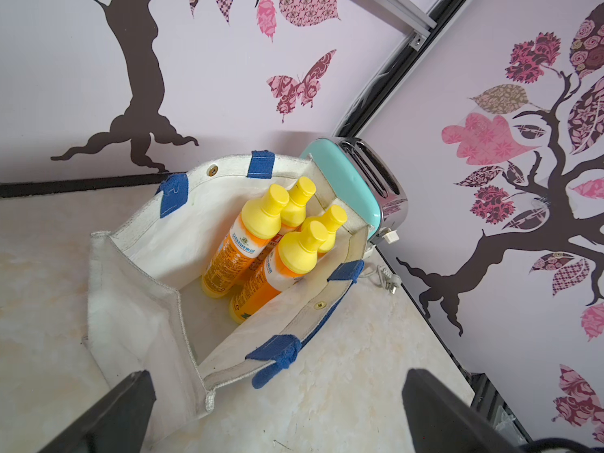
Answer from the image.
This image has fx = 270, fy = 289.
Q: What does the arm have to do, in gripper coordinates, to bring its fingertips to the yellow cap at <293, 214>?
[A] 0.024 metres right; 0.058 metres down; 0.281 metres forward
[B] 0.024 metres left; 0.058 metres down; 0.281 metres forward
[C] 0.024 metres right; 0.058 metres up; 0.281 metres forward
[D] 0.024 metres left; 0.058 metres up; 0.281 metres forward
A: [A]
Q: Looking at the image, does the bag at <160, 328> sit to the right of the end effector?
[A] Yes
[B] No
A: [B]
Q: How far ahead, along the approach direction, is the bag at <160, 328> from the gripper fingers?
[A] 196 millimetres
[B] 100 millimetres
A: [B]
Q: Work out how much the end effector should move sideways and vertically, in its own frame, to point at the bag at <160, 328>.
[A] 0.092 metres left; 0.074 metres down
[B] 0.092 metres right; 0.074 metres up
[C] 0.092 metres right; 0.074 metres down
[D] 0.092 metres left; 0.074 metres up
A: [A]
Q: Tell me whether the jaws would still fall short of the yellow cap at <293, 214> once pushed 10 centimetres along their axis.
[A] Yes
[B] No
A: [A]
